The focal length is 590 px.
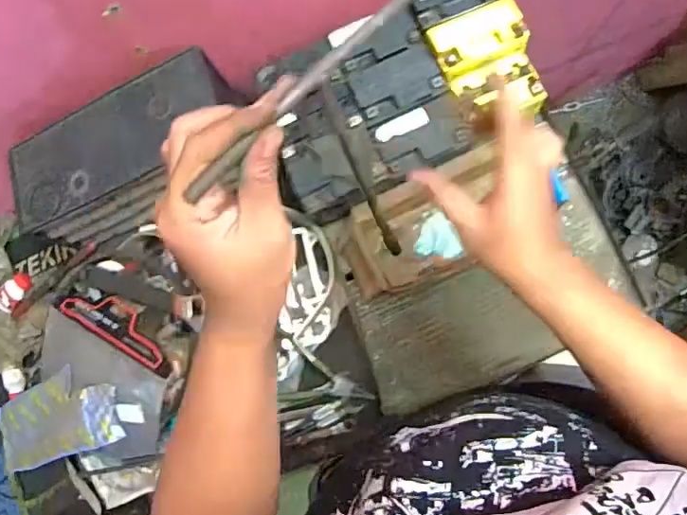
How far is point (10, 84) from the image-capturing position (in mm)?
606

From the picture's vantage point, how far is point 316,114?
70.4 cm

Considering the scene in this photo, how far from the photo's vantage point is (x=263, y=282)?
1.060 feet

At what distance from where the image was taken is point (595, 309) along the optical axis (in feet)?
1.30

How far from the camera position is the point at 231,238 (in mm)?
308

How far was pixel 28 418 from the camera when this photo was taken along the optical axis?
782 millimetres

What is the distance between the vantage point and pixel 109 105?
0.64m

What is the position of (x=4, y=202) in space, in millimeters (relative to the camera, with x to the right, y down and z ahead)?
(-561, -67, 846)

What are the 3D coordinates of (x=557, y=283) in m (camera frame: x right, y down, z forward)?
(0.153, 0.021, 0.403)

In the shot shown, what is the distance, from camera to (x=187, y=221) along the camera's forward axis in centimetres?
29.9

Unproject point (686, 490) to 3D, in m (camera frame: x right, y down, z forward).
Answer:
(0.183, 0.138, 0.265)

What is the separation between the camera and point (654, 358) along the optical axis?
382 millimetres
